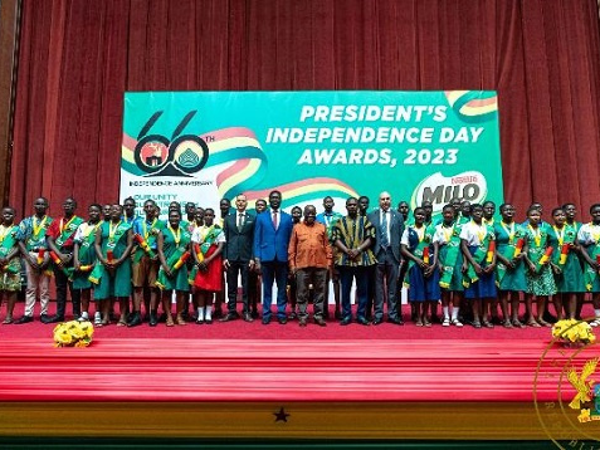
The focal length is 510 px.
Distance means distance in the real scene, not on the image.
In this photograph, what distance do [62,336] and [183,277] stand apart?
142cm

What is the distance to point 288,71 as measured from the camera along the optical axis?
27.2ft

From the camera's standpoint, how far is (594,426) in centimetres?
280

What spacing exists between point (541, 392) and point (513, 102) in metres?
6.21

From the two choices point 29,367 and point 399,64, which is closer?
point 29,367

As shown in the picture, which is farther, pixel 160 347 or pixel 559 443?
pixel 160 347

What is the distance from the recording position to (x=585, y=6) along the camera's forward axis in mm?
8221

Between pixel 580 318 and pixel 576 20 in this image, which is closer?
pixel 580 318

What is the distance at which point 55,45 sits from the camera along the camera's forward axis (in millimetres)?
8337

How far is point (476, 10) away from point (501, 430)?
7349 millimetres

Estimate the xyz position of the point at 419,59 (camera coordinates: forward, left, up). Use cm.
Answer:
(833, -198, 273)

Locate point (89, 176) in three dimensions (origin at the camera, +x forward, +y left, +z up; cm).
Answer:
(816, 335, 77)

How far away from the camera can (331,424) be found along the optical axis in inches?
119

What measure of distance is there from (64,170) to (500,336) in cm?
690

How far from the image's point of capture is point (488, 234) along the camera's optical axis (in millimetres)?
4876

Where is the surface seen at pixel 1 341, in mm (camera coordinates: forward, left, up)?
(3992, 2319, -906)

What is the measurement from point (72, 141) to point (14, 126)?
3.36ft

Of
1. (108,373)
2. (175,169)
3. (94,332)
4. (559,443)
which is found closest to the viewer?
(559,443)

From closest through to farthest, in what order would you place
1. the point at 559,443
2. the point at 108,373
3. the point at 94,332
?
the point at 559,443 → the point at 108,373 → the point at 94,332

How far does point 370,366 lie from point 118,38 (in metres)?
7.28

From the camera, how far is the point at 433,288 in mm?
4926

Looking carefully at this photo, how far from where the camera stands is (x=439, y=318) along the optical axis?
536cm

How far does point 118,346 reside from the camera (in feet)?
12.2
